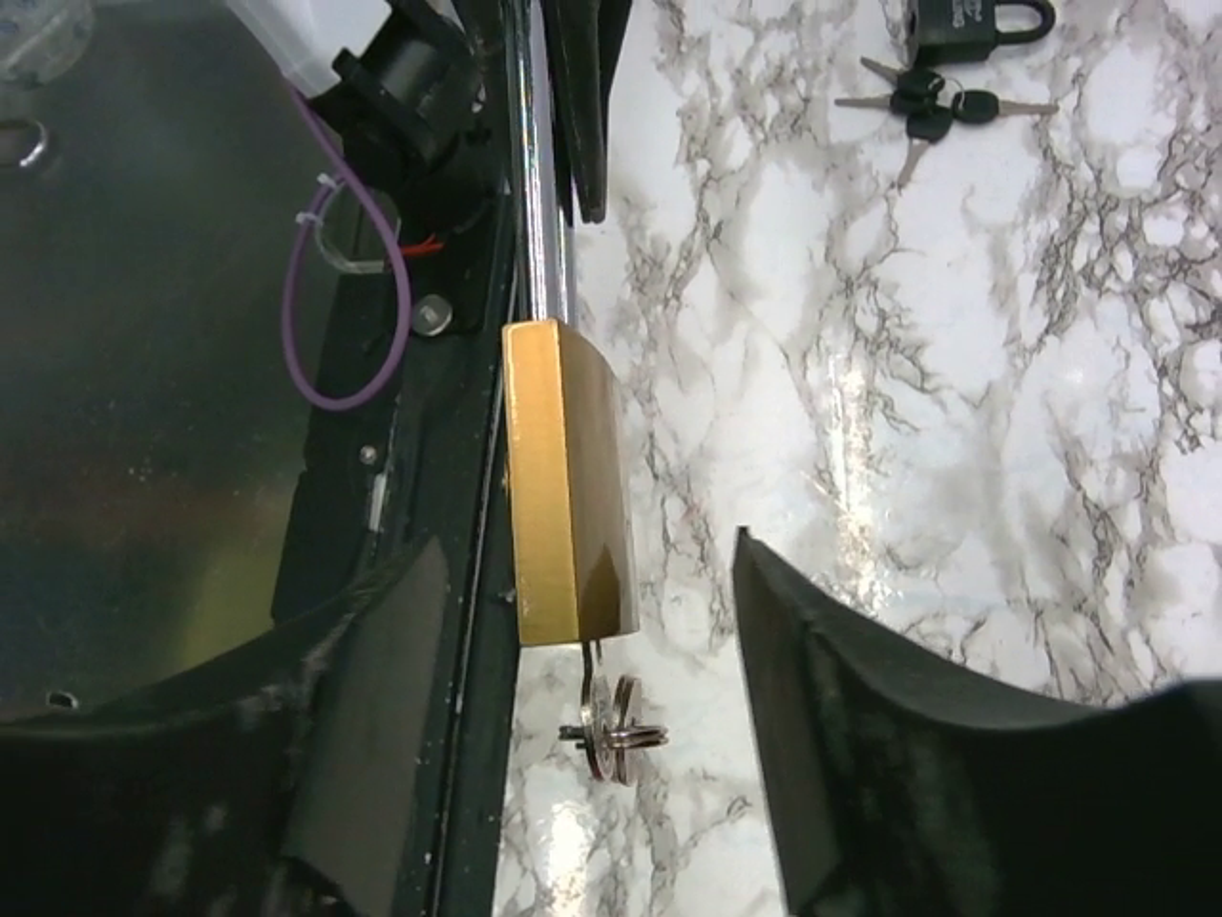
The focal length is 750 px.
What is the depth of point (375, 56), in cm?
39.0
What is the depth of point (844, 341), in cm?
44.5
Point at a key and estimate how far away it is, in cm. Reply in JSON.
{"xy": [927, 128], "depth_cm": 47.6}
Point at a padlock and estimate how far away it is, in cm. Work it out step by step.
Position in the image: (948, 29)
Edges: (907, 33), (1047, 33)
Span in the image = 1047 - 907 = 140 px
True span ≈ 8.9 cm
Distance = focal length × true span / span in the image = 750 × 8.9 / 140 = 47.7 cm
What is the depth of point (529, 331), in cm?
10.6
